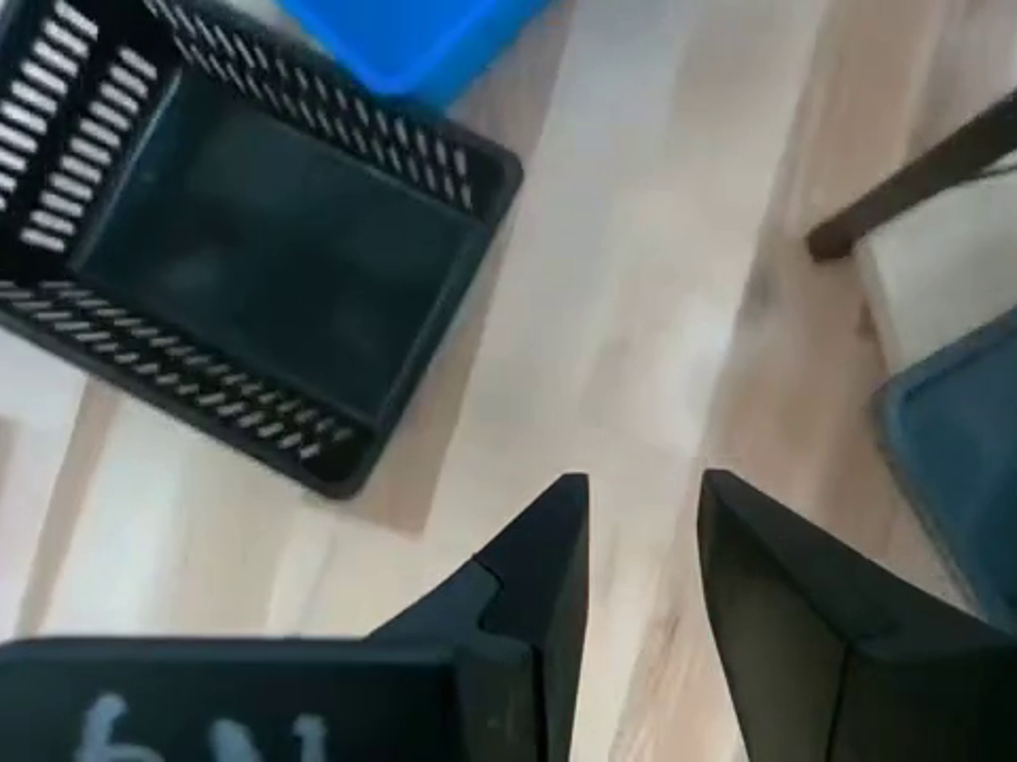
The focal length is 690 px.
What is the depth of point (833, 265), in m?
0.257
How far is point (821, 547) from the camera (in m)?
0.077
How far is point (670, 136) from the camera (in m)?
0.258
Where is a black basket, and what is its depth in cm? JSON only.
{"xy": [212, 219], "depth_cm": 25.0}
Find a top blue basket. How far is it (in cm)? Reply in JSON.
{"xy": [452, 34], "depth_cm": 19.6}
